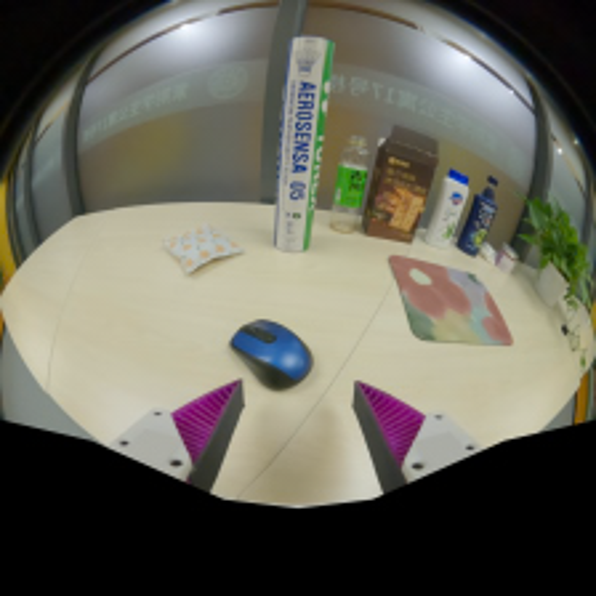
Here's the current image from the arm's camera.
(1) Scanning this image left to right, as in English, would you reach the blue bottle @ column 482, row 211 before or after the centre?
Solution: After.
(2) If the white bottle @ column 450, row 198 were knocked straight sideways toward the farther of the photo's left and right edges, which edge would it head for, right or left?
Solution: Left.
